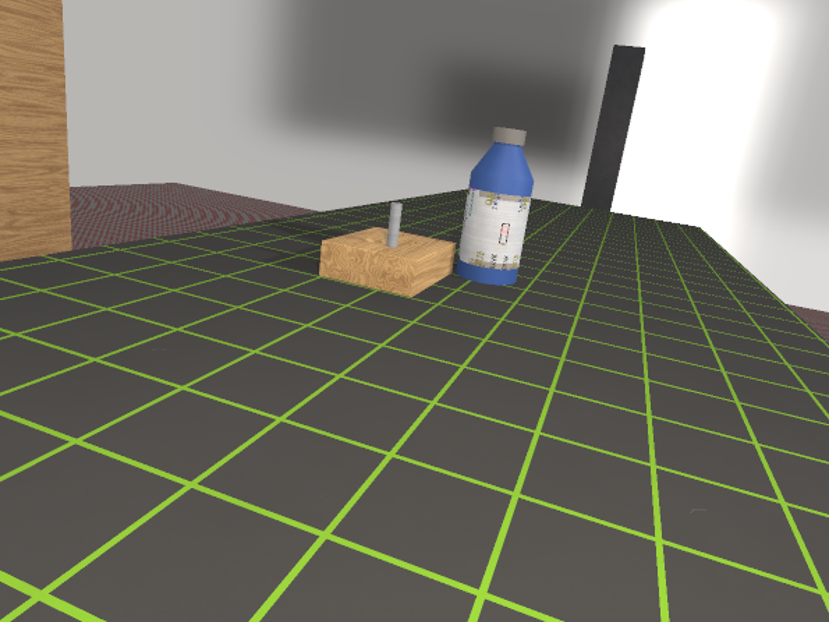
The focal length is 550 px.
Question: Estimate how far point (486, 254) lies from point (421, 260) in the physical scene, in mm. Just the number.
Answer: 87

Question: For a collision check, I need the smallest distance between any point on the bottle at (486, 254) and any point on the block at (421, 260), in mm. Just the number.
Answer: 5

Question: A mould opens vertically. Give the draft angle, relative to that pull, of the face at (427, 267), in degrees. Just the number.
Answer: 0

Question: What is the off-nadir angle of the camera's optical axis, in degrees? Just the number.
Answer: 72

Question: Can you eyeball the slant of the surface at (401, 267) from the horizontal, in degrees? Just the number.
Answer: 89

